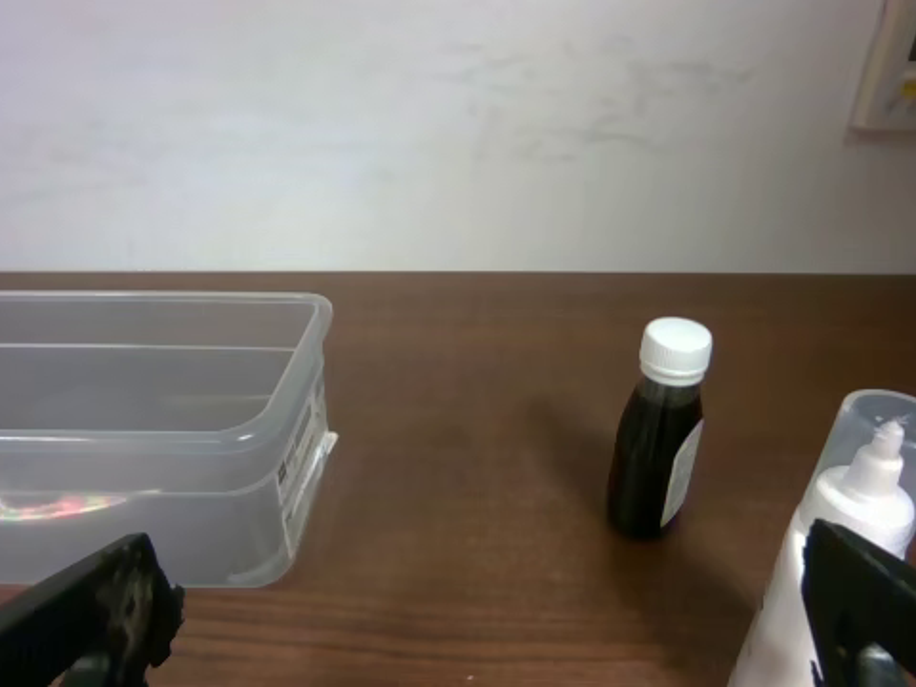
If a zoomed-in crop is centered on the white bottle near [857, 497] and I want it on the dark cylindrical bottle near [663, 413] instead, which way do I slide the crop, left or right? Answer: left
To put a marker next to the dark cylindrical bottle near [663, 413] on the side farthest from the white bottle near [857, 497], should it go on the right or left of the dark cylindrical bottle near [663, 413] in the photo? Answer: left
